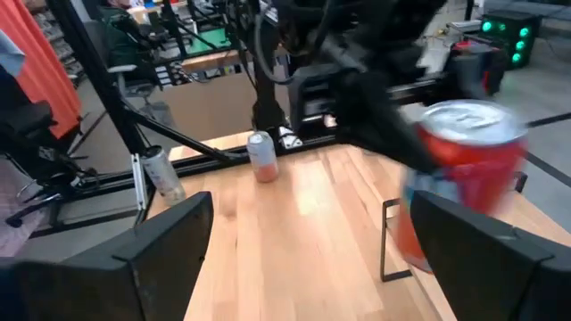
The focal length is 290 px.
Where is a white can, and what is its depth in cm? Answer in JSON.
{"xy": [159, 168], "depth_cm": 67.3}
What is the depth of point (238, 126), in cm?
215.3
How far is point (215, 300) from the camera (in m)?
0.513
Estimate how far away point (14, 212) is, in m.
2.201
